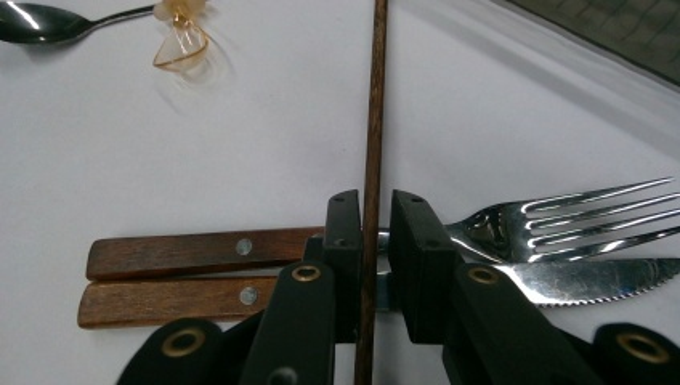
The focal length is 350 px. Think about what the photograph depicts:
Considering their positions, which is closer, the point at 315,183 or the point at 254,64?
the point at 315,183

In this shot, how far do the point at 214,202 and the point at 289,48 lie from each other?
8.6 cm

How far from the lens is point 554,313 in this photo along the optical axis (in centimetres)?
11.3

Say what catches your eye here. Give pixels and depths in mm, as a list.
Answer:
- knife (592, 281): 112 mm
- chopstick (372, 121): 150 mm
- fork (491, 230): 122 mm

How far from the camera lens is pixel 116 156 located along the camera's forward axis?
15.8cm

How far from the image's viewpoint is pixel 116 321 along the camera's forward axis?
0.384 ft

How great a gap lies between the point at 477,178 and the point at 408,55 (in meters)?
0.069

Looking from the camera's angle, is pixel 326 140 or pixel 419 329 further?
pixel 326 140

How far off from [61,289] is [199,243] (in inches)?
2.42

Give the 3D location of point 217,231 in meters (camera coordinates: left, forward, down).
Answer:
(0.049, 0.138, 0.016)

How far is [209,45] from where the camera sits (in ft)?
0.592

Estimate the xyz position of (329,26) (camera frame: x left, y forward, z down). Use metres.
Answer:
(0.005, 0.177, -0.084)

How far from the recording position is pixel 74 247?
5.59 inches

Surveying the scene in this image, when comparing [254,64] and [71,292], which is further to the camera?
[254,64]

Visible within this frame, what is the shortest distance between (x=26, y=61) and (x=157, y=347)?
0.221 meters

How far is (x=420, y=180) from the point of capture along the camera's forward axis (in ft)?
0.453

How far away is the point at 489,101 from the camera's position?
149 millimetres

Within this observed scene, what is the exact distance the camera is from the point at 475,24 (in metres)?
0.167
